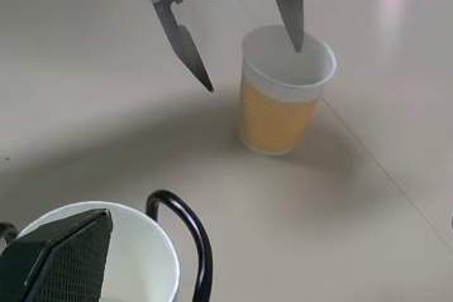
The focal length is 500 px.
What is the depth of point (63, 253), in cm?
7.8
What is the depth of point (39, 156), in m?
0.377
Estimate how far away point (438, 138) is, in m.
0.474
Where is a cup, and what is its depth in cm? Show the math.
Pixel: (270, 109)
Endpoints: (241, 88), (321, 92)
Span in the image = sqrt((321 - 241)**2 + (92 - 88)**2) = 80 px
Real span ~ 6.2 cm
Distance from the camera = focal length * real span / span in the image = 500 * 6.2 / 80 = 38.8 cm
